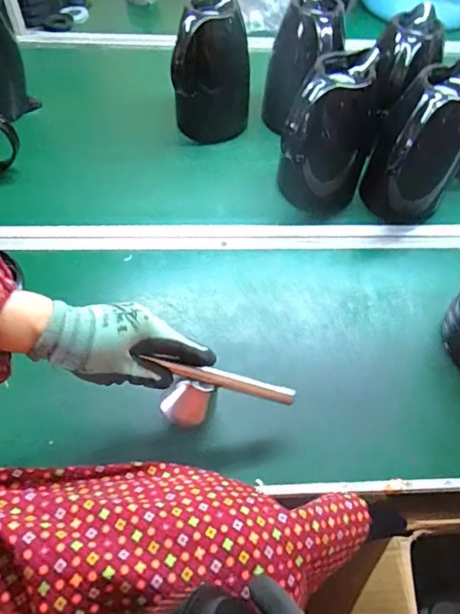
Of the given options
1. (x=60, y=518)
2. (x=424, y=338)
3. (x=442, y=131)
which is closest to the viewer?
(x=60, y=518)

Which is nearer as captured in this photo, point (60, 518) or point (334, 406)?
point (60, 518)

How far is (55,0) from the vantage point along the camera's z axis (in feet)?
3.176

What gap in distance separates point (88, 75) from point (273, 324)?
2.248 ft

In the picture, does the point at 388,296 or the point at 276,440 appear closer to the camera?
the point at 276,440

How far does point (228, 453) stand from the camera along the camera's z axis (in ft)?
1.672

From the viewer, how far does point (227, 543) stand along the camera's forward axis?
0.357m

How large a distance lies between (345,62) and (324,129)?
89 mm

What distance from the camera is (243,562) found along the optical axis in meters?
0.354

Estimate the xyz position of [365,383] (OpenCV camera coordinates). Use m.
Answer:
(0.170, 0.095, 0.576)

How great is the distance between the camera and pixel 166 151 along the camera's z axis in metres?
0.806

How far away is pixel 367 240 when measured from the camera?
681mm

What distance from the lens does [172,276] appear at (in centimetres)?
64.4

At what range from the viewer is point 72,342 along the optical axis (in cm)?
39.3

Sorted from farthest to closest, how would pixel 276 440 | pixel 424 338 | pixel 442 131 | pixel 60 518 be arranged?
pixel 442 131
pixel 424 338
pixel 276 440
pixel 60 518

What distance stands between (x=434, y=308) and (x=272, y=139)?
1.330 ft

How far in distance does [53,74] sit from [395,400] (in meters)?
0.870

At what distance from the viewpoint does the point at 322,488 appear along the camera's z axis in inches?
19.44

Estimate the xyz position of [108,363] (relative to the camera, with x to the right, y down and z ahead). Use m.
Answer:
(-0.107, 0.050, 0.410)

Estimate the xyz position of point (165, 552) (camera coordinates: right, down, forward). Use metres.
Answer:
(-0.048, 0.182, 0.348)

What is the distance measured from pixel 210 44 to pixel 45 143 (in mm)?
339

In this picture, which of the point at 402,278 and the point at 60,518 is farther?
the point at 402,278

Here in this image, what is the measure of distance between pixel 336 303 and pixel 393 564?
308mm
